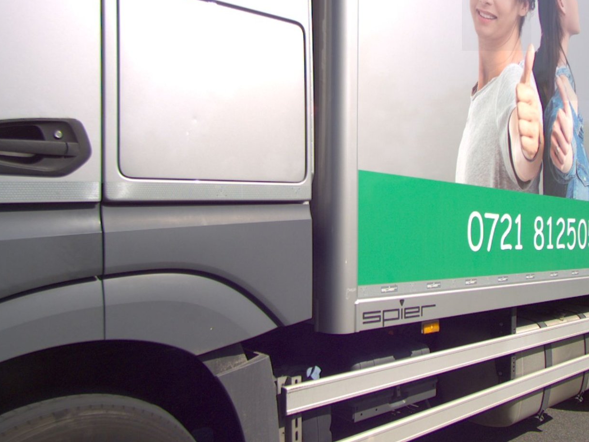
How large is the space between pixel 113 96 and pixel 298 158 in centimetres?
62

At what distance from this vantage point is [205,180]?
178 cm

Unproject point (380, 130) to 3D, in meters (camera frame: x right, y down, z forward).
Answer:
(0.39, -0.39, 2.16)

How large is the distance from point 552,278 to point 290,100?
251cm

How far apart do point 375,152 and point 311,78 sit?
0.45 meters

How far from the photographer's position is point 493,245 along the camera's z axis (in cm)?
262

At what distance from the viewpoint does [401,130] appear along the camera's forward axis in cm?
197

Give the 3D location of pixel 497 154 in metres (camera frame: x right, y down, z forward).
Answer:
(1.16, -0.36, 2.68)

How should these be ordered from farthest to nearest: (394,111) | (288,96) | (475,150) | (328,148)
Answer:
(475,150) → (394,111) → (328,148) → (288,96)

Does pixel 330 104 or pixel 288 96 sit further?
pixel 330 104

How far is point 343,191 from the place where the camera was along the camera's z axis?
1900 millimetres

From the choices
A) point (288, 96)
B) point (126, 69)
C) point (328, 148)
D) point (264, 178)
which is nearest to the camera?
point (126, 69)

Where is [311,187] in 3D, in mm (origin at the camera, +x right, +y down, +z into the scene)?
(73, -136, 2007)

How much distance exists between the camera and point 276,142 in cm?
159

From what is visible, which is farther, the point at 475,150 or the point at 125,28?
the point at 475,150

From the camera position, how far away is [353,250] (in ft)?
6.83

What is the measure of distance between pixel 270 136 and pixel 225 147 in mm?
289

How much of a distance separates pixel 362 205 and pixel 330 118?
374 millimetres

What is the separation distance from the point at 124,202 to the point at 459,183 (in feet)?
5.55

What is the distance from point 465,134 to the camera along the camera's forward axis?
2.47 metres

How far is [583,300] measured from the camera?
4233 millimetres

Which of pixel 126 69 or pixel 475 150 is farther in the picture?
pixel 475 150

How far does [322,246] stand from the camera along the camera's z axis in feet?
7.09
